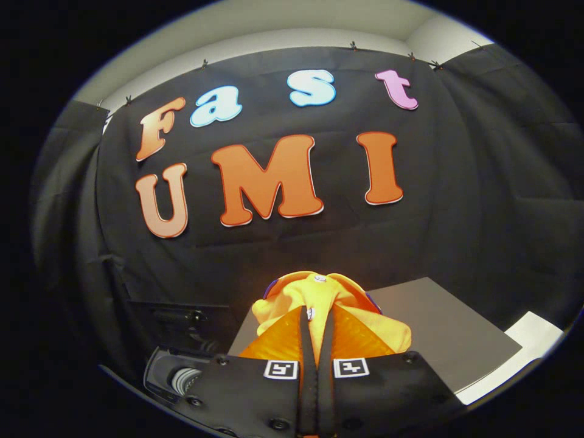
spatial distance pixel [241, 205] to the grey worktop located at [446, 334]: 69.5 centimeters.
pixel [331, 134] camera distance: 65.3 centimeters.
